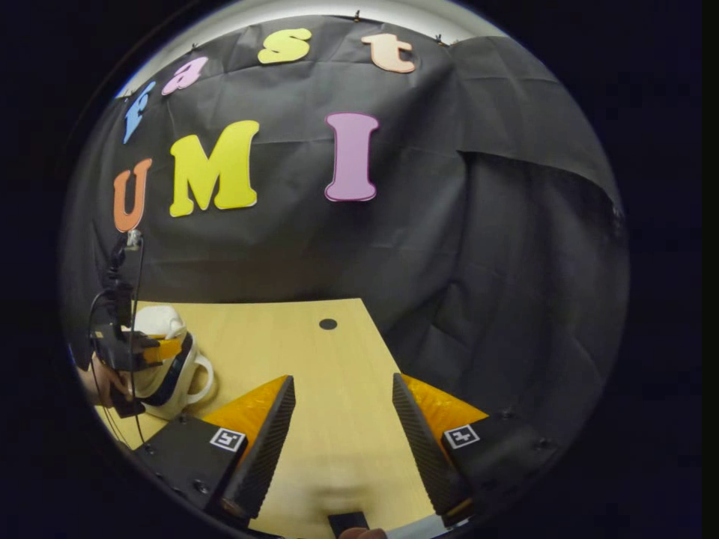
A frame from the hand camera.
* **camera range to point (242, 186):** 0.616 metres
* **farther-by point (507, 334) vs point (311, 386):** 0.284 metres
* **more remote of point (382, 391) and point (476, 257):** point (476, 257)
* **real distance point (507, 334) to point (432, 352):** 0.422 metres
* **depth reading for point (432, 352):** 1.061 metres
